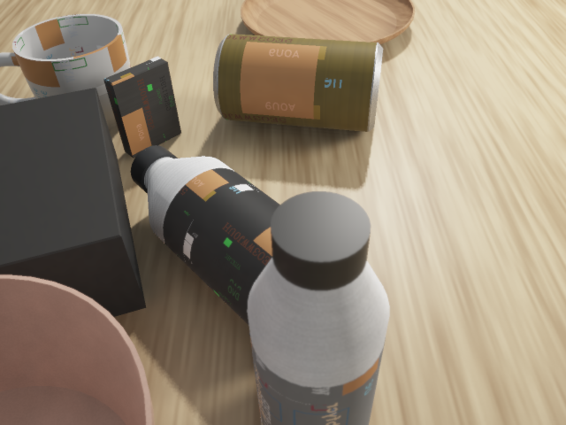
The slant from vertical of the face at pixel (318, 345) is 25 deg.
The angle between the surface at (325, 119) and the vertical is 22 deg.
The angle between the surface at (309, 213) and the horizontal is 0 deg.
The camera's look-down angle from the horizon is 43 deg.
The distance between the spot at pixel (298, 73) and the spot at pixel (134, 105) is 11.9 cm.
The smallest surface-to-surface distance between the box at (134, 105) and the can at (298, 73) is 3.0 cm.
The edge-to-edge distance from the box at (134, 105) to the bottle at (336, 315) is 21.6 cm.
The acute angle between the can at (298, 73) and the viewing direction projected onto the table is 78 deg.
